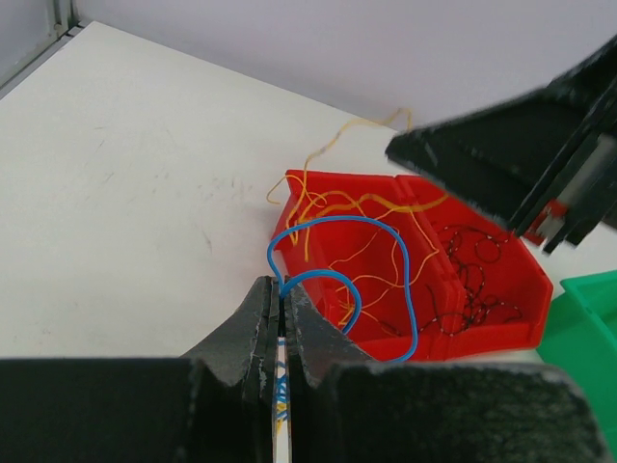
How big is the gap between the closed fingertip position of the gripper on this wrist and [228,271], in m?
0.251

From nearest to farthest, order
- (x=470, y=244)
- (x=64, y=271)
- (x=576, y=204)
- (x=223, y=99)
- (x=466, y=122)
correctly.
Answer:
(x=576, y=204) → (x=466, y=122) → (x=64, y=271) → (x=470, y=244) → (x=223, y=99)

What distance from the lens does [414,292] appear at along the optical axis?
386 mm

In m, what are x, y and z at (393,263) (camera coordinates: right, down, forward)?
(0.082, 0.031, 0.411)

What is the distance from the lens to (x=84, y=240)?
0.362 meters

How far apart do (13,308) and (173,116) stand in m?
0.289

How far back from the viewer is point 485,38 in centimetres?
55.6

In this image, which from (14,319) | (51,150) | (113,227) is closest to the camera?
(14,319)

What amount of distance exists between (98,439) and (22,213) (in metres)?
0.409

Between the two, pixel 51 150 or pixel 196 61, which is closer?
pixel 51 150

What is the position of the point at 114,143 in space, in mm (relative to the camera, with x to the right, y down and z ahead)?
(-213, -96, 446)

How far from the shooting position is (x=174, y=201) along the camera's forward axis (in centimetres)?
42.2

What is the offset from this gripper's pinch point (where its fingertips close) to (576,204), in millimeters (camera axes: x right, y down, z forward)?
(114, -31, 20)

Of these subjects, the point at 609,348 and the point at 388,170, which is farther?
the point at 388,170

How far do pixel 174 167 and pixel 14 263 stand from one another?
183mm

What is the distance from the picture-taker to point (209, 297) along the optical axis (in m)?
0.367

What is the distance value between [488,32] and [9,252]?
59.5cm

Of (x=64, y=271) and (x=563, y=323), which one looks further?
(x=563, y=323)

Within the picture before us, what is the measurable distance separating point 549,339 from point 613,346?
63 millimetres

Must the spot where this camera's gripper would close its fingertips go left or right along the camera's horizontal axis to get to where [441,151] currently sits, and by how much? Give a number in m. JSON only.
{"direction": "right", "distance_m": 0.076}

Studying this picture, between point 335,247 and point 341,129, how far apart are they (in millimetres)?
228

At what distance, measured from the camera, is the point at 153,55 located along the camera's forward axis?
1.890ft

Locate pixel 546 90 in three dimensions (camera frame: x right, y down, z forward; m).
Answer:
(0.103, -0.061, 0.186)

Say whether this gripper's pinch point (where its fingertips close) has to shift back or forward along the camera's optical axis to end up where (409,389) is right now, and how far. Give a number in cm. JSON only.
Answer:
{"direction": "back", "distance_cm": 11.6}

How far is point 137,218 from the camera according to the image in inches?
15.53

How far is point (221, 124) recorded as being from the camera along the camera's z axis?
0.524 meters

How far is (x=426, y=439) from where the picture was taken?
0.030 meters
